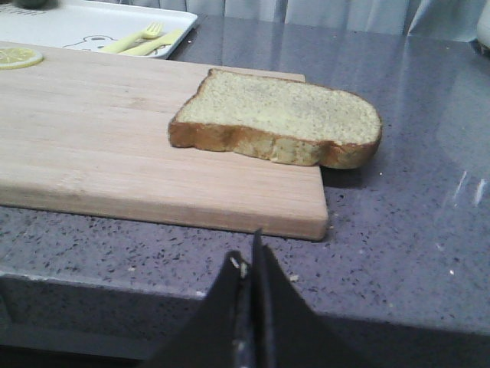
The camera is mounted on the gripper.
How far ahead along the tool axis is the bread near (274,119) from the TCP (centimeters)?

approximately 15.8 cm

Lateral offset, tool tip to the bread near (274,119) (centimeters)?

right 1.8 cm

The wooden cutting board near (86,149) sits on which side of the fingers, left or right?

left

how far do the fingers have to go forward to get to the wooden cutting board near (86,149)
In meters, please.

approximately 0.131 m

